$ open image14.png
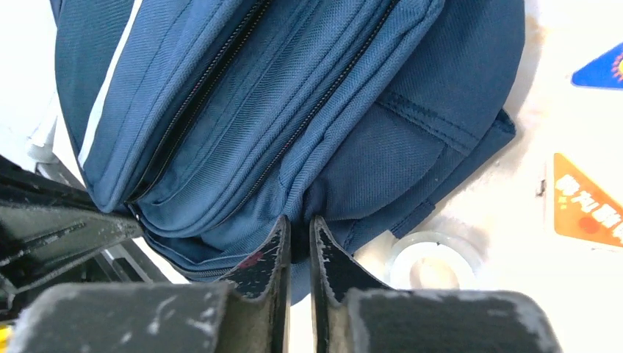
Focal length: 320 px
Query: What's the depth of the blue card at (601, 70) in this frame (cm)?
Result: 11.8
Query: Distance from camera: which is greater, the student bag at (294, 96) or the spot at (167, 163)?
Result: spot at (167, 163)
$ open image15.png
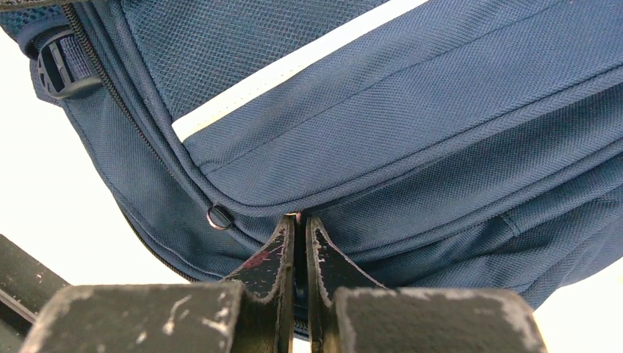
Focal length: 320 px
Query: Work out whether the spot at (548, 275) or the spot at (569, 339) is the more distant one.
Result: spot at (569, 339)
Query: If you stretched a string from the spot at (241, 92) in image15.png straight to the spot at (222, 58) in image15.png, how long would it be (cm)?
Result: 1.5
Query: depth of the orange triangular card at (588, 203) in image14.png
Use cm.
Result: 11.7
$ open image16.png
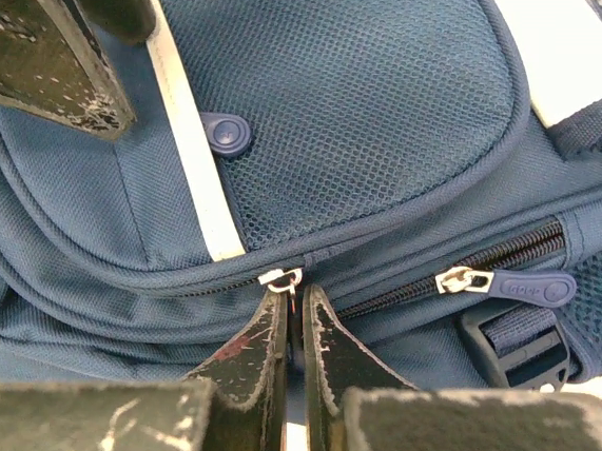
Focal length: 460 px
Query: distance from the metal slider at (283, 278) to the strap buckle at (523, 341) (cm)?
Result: 8.6
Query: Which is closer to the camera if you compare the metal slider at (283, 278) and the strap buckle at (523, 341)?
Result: metal slider
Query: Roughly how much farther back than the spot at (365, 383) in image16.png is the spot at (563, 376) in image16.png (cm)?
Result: 7.5
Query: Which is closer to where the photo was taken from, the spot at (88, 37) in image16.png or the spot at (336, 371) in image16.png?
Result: spot at (336, 371) in image16.png
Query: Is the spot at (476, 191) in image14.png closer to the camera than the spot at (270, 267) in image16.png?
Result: no
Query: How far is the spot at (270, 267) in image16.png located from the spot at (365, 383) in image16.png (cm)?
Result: 5.4
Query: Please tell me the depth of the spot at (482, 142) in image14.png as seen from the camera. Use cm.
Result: 13.8
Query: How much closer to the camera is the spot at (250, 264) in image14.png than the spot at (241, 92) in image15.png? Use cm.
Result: 3.1
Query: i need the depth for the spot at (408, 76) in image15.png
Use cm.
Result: 11.1
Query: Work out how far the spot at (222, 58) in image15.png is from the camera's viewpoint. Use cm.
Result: 12.0
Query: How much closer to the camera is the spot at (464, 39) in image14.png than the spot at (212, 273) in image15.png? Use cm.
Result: 3.5
